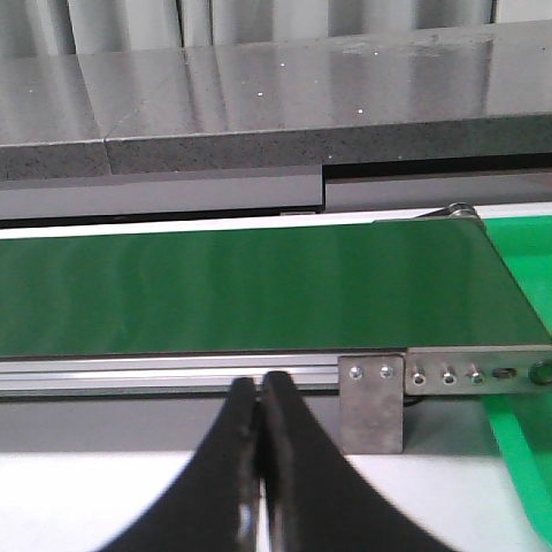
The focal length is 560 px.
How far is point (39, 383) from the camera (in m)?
0.31
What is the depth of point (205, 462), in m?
0.08
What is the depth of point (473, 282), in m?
0.33
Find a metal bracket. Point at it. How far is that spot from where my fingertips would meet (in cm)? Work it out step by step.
Where the fingertips would meet: at (267, 417), depth ≈ 11.7 cm
Metal bracket: at (370, 380), depth ≈ 28.5 cm
Ahead = object depth - fingertip depth = 28.5 - 11.7 = 16.8 cm
Right of the fingertips ≈ 5.3 cm
Down from the fingertips ≈ 2.7 cm
Distance = √(ahead² + right² + down²) = √(16.8² + 5.3² + 2.7²) = 17.8 cm
